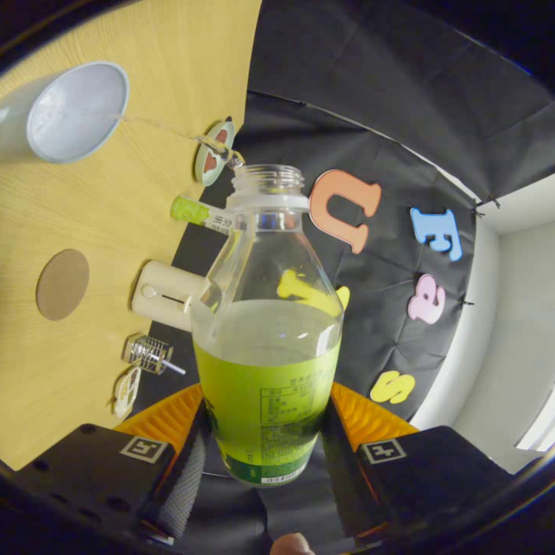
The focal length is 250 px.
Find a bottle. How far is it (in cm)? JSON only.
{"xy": [267, 309], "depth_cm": 8.7}
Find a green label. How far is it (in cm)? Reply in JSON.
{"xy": [264, 399], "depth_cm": 8.7}
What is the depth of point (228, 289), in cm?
9.2
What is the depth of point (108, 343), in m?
0.477
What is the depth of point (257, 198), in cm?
9.2
